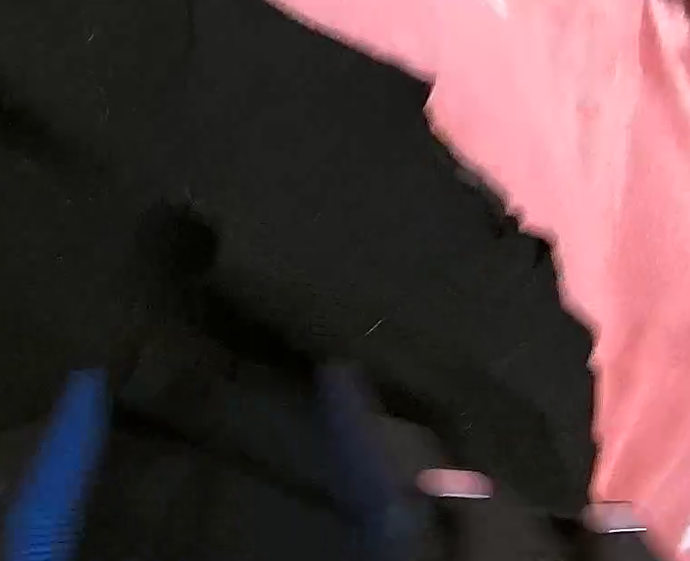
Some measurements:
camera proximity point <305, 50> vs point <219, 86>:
point <219, 86>
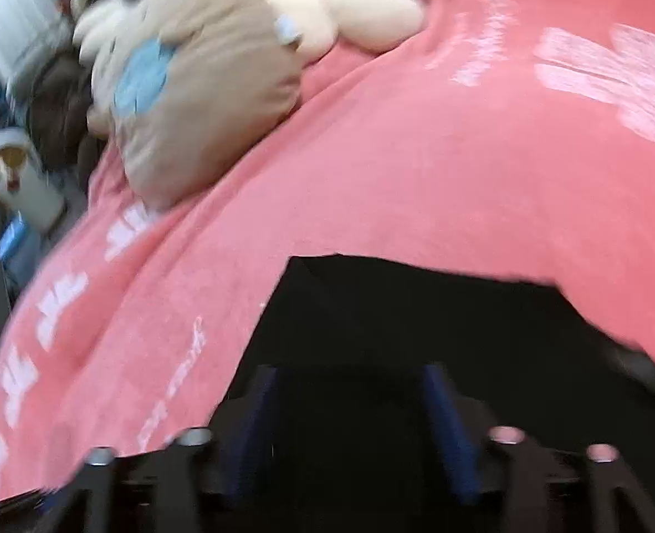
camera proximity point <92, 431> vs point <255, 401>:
point <255, 401>
